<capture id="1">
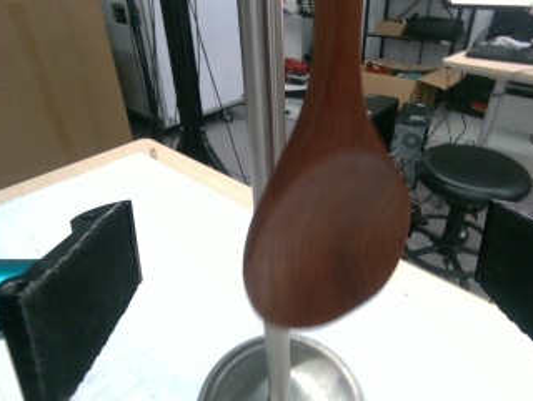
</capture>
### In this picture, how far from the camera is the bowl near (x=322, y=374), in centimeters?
about 33.3 centimetres

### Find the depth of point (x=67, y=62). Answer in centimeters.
about 178.4 centimetres

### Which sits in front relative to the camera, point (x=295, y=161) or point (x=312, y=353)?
point (x=295, y=161)

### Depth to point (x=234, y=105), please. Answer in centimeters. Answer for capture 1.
about 284.1 centimetres

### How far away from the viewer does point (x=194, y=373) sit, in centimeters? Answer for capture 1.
about 34.5 centimetres

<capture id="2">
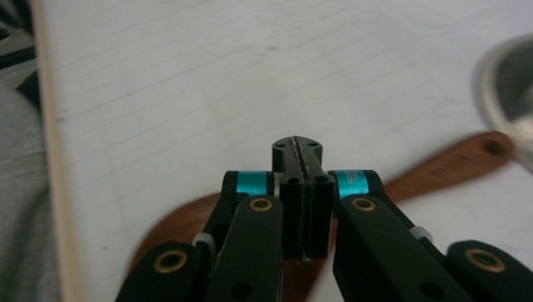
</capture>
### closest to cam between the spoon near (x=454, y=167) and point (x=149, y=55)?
the spoon near (x=454, y=167)

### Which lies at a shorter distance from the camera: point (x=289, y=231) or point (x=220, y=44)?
point (x=289, y=231)

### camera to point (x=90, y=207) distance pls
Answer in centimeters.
about 15.6 centimetres

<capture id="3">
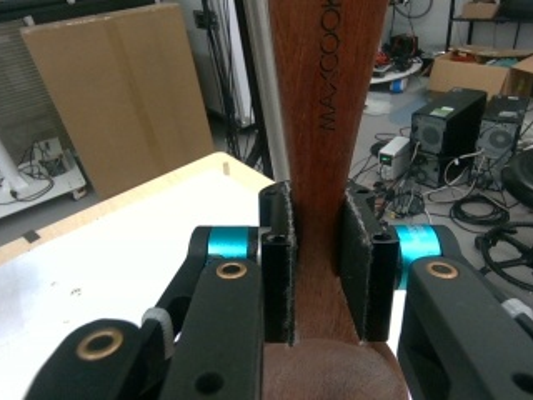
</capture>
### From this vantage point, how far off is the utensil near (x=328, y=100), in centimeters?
about 7.4 centimetres

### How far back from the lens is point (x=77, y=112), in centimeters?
about 186.0 centimetres

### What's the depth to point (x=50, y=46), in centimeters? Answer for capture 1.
about 170.8 centimetres

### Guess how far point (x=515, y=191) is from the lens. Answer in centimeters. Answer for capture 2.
about 14.7 centimetres

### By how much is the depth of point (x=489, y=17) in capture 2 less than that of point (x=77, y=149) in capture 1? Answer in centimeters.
176.7 centimetres

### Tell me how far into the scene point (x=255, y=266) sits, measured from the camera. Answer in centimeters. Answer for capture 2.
about 4.8 centimetres

